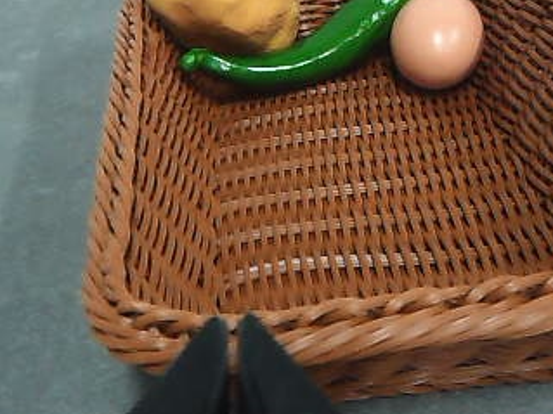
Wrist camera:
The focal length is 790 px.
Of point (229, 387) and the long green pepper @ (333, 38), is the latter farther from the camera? Yes.
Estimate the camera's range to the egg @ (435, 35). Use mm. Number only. 361
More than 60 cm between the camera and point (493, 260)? No.
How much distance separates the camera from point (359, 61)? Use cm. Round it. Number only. 40
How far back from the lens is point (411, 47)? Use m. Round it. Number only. 0.37
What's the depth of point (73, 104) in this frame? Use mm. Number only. 426
